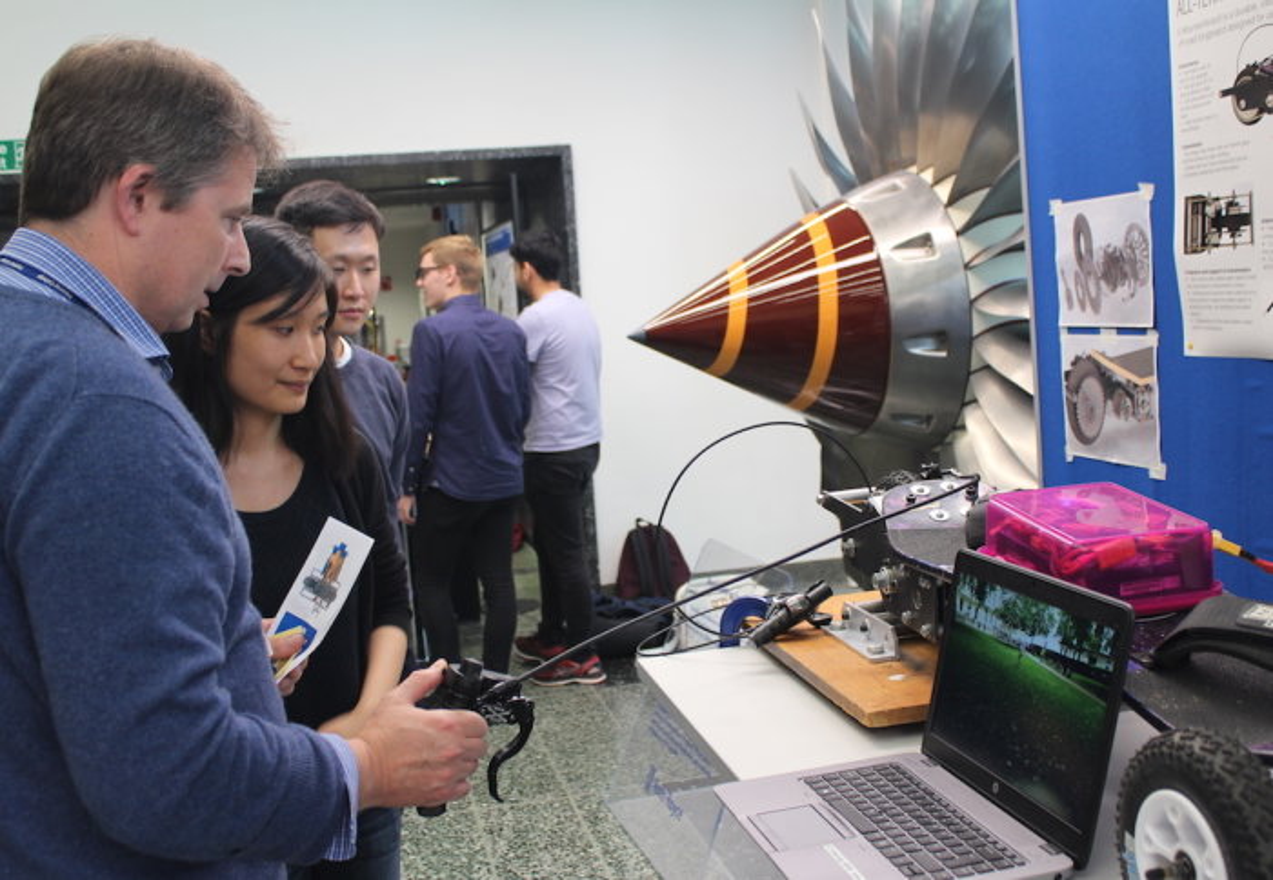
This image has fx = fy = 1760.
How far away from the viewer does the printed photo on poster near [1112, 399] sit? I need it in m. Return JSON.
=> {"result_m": 2.7}
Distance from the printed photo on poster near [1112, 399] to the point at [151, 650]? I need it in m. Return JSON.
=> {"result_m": 1.5}
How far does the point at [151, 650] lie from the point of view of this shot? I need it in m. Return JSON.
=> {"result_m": 1.9}
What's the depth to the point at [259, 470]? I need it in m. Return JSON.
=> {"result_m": 2.8}
